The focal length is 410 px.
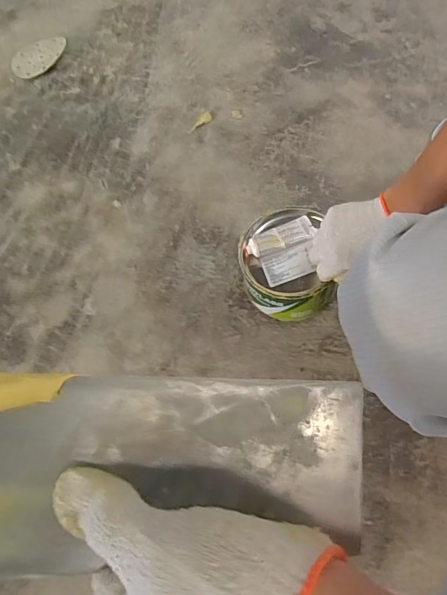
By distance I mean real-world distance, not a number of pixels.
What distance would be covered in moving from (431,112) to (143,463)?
838mm

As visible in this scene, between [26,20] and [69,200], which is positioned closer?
[69,200]

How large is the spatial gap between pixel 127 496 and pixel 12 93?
101.9cm

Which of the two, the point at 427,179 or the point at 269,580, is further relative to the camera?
the point at 427,179

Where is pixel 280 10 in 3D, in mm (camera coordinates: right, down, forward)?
(141, -721, 939)

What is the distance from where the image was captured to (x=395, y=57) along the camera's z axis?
2.700 feet

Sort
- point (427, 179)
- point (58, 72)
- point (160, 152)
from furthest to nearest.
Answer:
point (58, 72), point (160, 152), point (427, 179)

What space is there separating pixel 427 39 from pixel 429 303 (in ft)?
2.90

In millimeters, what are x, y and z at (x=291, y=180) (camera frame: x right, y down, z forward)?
(130, -224, 747)

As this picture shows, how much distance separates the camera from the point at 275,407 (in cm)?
25.0

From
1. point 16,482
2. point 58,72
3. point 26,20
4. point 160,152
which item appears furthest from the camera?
point 26,20

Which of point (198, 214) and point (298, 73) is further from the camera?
point (298, 73)

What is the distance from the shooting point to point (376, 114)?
2.558 feet

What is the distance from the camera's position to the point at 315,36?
34.73 inches

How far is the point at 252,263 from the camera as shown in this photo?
24.38 inches

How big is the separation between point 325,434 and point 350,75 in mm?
840

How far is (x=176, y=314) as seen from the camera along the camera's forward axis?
0.69 meters

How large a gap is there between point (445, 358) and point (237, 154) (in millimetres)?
639

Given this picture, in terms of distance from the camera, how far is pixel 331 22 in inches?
35.28

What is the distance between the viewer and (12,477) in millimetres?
235

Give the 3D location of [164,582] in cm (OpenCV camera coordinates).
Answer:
(-2.3, 11.8, 19.1)

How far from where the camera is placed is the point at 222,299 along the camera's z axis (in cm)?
68.4

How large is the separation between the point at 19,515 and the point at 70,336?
494 millimetres
